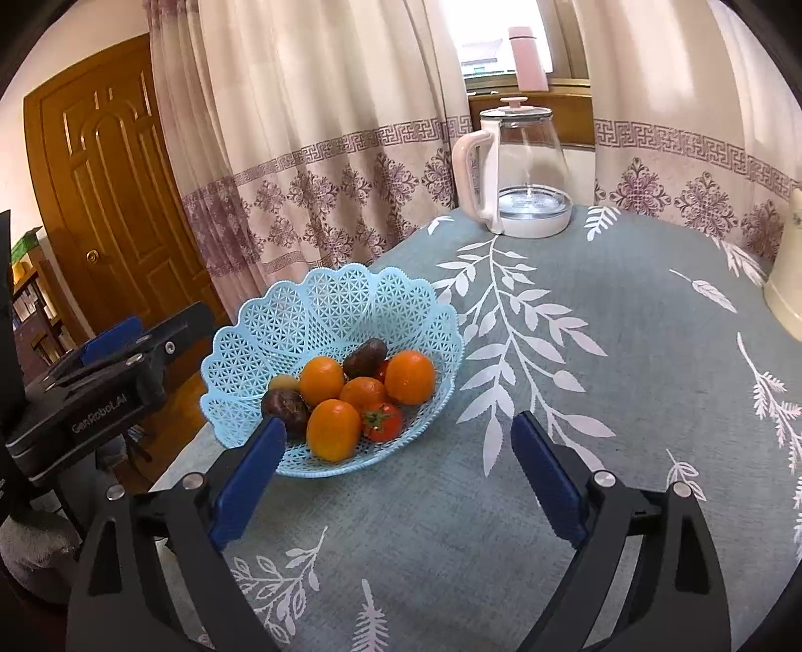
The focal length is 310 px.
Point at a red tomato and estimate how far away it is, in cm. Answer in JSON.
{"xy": [383, 421], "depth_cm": 19.0}
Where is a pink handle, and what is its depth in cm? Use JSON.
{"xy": [466, 174], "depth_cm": 36.1}
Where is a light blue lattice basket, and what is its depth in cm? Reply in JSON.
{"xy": [341, 306], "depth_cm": 31.6}
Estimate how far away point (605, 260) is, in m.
0.325
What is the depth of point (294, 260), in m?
1.222
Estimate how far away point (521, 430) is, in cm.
10.4
